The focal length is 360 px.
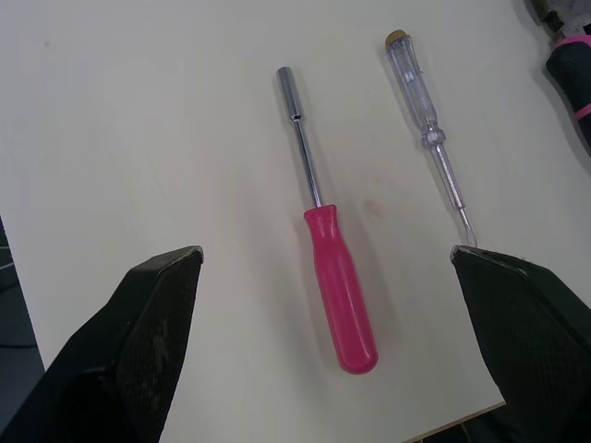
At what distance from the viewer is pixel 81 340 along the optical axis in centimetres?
6.0

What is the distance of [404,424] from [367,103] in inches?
7.21

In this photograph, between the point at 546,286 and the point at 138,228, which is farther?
the point at 138,228

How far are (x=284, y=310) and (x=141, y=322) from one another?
0.505 feet

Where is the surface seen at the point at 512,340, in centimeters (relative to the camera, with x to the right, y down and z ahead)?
(4.5, 2.4, 7.6)

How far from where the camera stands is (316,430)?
0.20 m

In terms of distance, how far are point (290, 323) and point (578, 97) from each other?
208 mm

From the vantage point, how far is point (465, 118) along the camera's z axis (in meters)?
0.22

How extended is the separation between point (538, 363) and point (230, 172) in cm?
19.2

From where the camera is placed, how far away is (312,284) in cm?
21.3

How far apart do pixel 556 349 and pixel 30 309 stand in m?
0.27

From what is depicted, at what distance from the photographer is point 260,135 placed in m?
0.23

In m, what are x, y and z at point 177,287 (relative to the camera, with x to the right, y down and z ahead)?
(-0.027, 0.015, 0.083)

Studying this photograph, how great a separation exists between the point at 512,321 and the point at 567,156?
7.08 inches

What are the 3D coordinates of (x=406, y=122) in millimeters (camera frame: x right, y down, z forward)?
(67, -61, 222)

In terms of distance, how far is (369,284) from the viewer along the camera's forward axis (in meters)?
0.21

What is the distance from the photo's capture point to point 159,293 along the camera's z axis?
0.07 m

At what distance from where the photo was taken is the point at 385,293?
0.678 ft

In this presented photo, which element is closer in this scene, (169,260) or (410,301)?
(169,260)

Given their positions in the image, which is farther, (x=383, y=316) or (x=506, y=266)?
(x=383, y=316)

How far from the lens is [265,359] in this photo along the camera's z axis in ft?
0.69
